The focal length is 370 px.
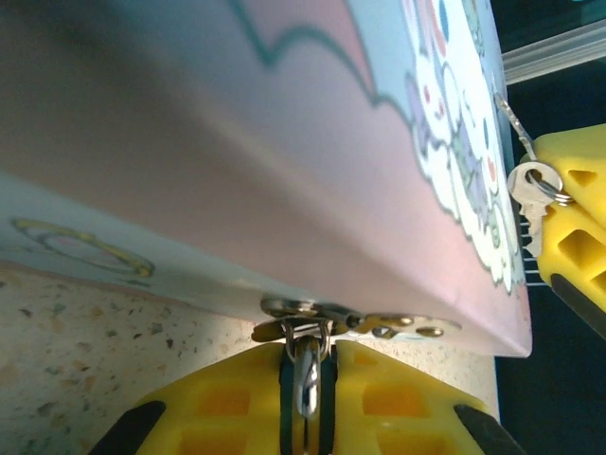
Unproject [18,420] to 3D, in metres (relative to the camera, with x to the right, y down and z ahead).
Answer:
(-0.052, 0.035, 0.067)

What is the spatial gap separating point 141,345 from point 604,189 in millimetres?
125

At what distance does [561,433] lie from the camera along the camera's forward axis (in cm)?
47.3

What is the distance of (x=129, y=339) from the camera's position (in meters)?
0.09

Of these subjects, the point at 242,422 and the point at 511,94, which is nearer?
the point at 242,422

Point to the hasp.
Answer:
[379,327]

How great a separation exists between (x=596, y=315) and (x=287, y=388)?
0.10 m

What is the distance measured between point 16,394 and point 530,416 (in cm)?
60.5

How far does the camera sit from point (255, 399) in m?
0.07

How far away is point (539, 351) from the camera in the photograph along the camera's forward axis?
510 millimetres

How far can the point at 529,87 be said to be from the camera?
617mm

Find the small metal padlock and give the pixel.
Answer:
(305,374)

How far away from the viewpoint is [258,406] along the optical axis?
6.3 centimetres

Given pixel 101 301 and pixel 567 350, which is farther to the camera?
pixel 567 350

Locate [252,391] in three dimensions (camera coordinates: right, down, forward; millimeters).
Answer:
(-9, 31, 69)

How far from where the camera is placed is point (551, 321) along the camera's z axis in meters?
0.51

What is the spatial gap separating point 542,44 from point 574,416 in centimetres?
55.3

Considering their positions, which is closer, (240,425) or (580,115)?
(240,425)

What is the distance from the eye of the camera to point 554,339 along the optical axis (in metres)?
0.50
